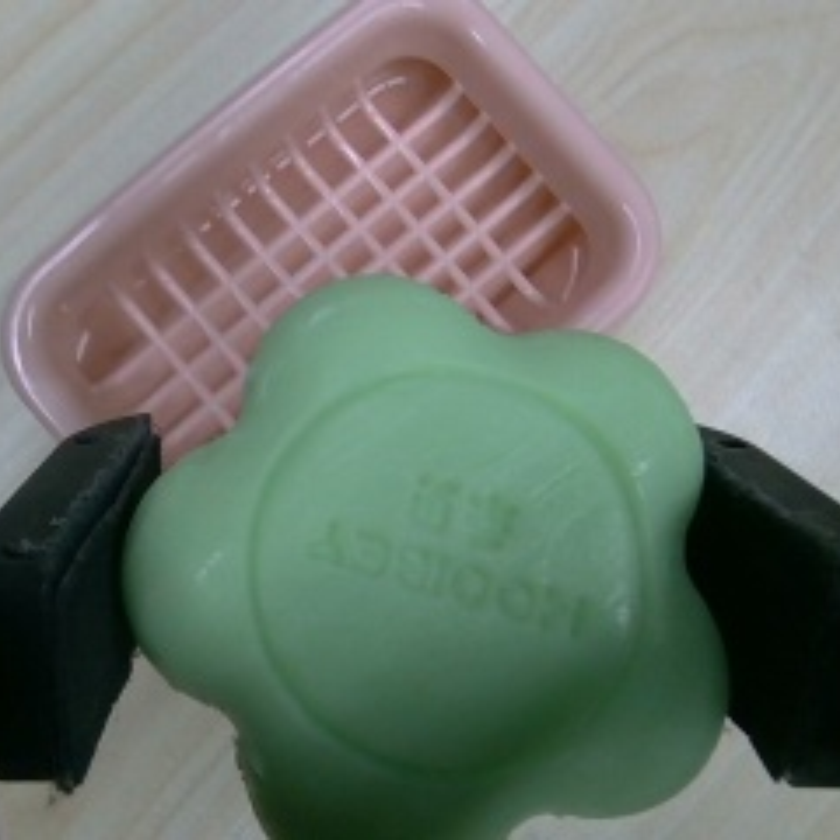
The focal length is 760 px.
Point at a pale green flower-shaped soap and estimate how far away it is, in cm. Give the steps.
Pixel: (411, 593)
Endpoints: (126, 591), (683, 528)
Size in pixels = √((683 − 126)² + (591 − 528)²) = 561 px
Physical size ≈ 5.7 cm
Distance = focal length × physical size / size in pixels = 760 × 5.7 / 561 = 7.7 cm
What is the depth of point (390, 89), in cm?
17.4
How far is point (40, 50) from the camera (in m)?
0.18
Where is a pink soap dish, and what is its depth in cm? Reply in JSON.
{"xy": [400, 159], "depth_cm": 17.6}
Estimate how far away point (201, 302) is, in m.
0.17
